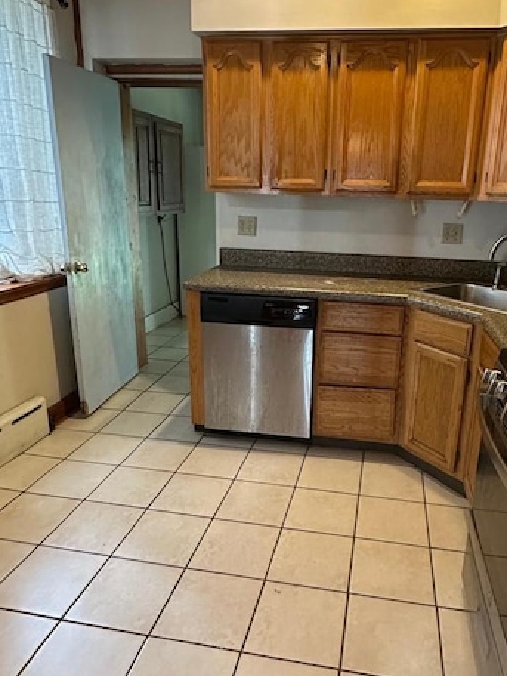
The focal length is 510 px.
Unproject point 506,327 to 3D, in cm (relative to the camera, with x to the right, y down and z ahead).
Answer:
(97, -4, 184)

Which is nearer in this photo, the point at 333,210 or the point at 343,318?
the point at 343,318

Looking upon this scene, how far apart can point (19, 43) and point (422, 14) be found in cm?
198

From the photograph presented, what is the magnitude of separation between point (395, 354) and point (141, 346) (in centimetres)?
214

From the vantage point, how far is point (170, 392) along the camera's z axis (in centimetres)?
355

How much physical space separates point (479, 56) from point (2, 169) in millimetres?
2358

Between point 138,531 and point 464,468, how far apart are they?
144 cm

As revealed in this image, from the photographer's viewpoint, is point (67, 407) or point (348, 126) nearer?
point (348, 126)

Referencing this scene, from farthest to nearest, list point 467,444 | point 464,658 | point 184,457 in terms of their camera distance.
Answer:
point 184,457 > point 467,444 > point 464,658

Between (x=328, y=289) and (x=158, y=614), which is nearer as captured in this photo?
(x=158, y=614)

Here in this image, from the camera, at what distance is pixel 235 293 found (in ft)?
8.41

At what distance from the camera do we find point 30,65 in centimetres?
276

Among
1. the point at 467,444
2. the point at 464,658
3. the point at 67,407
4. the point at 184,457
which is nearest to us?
the point at 464,658

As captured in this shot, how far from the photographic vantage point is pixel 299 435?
8.99 ft

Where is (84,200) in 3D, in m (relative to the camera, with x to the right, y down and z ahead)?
(-0.95, -0.80, 3.07)

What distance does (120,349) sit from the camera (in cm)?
361

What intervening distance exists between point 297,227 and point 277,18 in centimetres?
106

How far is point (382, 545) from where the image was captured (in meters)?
2.01

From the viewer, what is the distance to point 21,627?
1.71 meters

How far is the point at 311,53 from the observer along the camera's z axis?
252 cm

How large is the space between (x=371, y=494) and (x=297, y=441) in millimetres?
598

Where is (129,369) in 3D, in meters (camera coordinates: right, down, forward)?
(-0.86, 0.23, 3.76)

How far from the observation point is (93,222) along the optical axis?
3166mm
